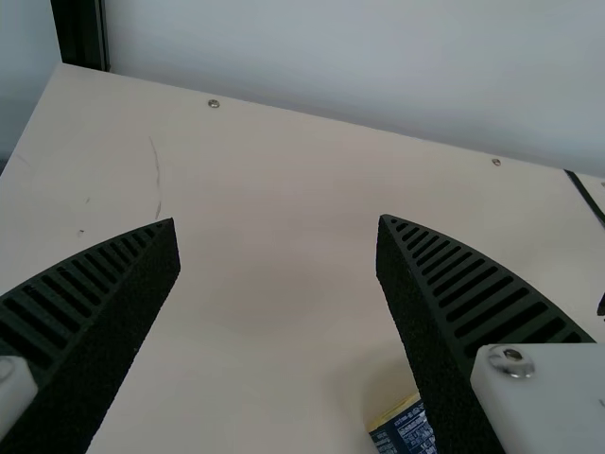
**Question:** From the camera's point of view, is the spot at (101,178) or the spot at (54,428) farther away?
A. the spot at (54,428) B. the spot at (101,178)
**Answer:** B. the spot at (101,178)

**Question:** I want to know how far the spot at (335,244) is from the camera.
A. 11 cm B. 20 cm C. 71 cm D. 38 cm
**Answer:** D. 38 cm

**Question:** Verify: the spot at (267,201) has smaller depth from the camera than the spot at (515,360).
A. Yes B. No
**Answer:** B. No

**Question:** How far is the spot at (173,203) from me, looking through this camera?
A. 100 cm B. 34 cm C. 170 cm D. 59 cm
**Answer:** B. 34 cm

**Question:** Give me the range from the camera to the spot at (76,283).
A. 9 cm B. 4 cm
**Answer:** A. 9 cm

